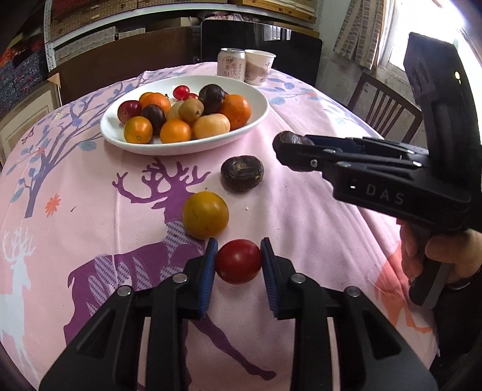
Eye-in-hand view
<question>The paper cup located at (258,60) is how far from the camera? No need to be exact.</question>
<answer>324 millimeters.</answer>
<question>The fruit plate located at (111,127) is how far from the camera? No need to be exact.</question>
<answer>204 millimeters.</answer>
<question>The red tomato located at (238,260) is how far from the camera? No need to be exact.</question>
<answer>106 millimeters.</answer>
<question>The dark chestnut located at (241,173) is how far from the camera? No need to be exact.</question>
<answer>173 millimeters.</answer>
<question>Could you tell me how far apart the red tomato located at (238,260) and the paper cup located at (258,60) really are? No need to be exact.</question>
<answer>408 millimeters.</answer>
<question>Determine the physical width of the dark chestnut located at (241,173). No need to be exact.</question>
<answer>41 millimeters.</answer>
